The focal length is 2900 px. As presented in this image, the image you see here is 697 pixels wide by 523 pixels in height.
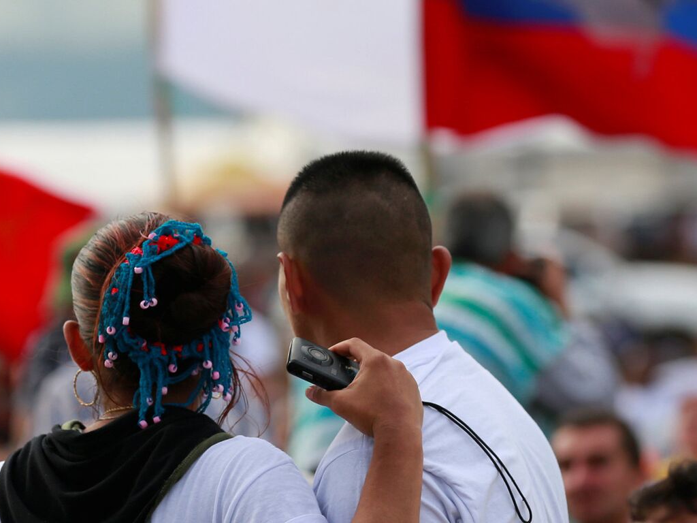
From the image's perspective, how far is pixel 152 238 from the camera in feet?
15.6

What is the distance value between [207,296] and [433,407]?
0.42 metres

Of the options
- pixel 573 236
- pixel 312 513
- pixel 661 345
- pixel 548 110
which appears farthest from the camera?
pixel 573 236

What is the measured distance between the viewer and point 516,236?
36.1 ft

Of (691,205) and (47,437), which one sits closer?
(47,437)

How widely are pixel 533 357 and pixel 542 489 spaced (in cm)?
389

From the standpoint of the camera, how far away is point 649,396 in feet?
65.8

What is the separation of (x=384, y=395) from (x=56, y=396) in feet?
17.5

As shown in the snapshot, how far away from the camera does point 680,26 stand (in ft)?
43.1

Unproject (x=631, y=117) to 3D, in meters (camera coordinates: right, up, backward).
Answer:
(1.28, 0.65, -13.23)

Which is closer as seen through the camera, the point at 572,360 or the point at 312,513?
the point at 312,513

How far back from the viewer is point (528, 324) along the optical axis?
888 centimetres

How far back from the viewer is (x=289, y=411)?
11.5m

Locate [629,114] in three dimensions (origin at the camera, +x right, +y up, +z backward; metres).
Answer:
(1.28, 0.67, -13.22)

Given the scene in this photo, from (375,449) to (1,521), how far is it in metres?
0.70

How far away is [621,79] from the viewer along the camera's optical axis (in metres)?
13.2

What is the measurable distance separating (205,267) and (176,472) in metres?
0.38

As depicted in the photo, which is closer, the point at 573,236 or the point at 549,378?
the point at 549,378

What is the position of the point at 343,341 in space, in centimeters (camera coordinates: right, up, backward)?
(-1, -13, -490)

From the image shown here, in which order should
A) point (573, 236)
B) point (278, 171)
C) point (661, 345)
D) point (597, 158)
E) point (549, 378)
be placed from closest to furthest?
point (549, 378), point (661, 345), point (573, 236), point (278, 171), point (597, 158)

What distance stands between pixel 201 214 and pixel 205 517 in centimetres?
4352

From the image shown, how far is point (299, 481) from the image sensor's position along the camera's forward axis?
181 inches

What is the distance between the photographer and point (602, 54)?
13157mm
